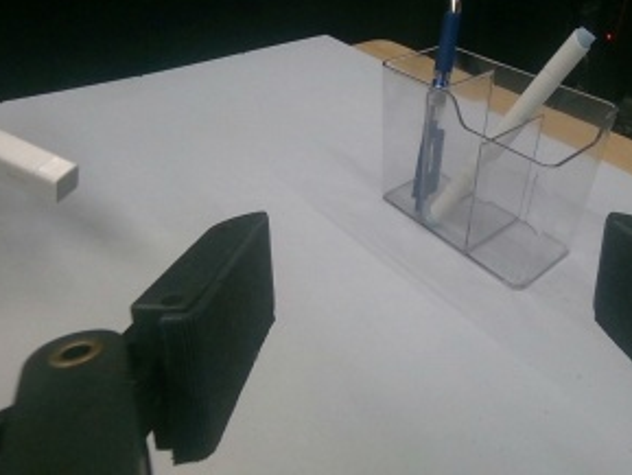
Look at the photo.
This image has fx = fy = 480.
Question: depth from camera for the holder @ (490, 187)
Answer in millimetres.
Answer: 262 mm

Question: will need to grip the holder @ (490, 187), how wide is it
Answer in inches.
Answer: 5.2 in

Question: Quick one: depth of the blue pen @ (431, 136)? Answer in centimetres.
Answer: 28.2 cm

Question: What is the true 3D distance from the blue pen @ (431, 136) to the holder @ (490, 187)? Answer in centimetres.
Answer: 4.8 cm

